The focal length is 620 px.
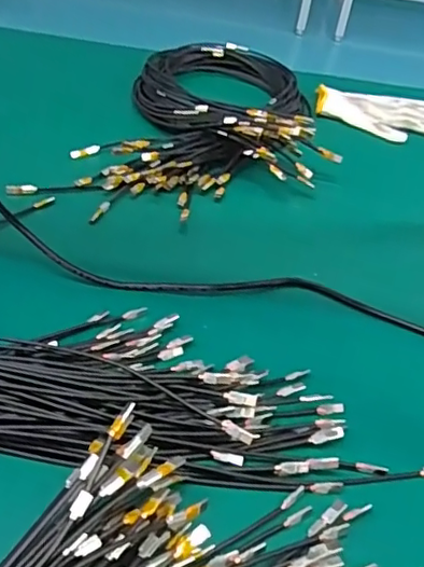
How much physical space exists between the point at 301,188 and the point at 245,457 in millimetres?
404

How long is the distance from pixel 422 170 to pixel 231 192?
273 mm

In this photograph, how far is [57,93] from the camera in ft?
3.54

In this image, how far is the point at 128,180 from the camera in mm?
729

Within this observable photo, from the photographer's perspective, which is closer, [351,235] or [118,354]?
[118,354]

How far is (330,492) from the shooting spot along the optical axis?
44.4cm

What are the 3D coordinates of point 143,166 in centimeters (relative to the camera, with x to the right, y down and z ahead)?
(-8.2, -13.9, 74.8)

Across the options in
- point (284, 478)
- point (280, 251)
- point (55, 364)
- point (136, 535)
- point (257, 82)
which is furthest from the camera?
point (257, 82)

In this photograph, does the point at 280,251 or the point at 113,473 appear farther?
the point at 280,251

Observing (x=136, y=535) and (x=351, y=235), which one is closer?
(x=136, y=535)

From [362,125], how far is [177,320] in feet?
1.72

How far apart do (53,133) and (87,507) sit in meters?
0.86

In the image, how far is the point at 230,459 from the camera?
450mm

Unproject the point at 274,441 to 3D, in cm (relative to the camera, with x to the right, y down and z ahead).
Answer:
(4.8, 12.1, 46.7)

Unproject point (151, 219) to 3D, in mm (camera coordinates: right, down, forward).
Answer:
(-69, -72, 699)

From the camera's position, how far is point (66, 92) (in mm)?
1090

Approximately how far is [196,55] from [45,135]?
288mm

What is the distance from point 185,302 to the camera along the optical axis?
579 millimetres

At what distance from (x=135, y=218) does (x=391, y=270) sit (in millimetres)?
292

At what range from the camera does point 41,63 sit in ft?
3.40

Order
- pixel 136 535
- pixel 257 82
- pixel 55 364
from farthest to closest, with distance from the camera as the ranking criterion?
pixel 257 82
pixel 55 364
pixel 136 535

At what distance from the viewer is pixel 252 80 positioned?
1.04 m

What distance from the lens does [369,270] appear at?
70.0 cm
